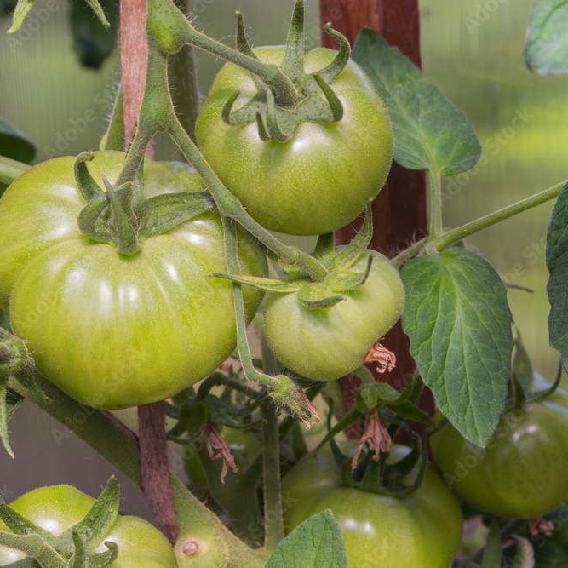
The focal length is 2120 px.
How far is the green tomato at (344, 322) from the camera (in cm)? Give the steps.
Edges: (271, 350), (404, 289)
Physical span ≈ 3.9 cm
Apparent span = √((404 - 271)² + (350 - 289)²) = 146 px
Distance = focal length × physical span / apparent span = 2120 × 3.9 / 146 = 56.6 cm
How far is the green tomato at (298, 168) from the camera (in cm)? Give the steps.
Edges: (196, 142), (393, 142)
Physical span ≈ 5.3 cm
Apparent span = 393 - 196 = 197 px
Distance = focal length × physical span / apparent span = 2120 × 5.3 / 197 = 57.0 cm
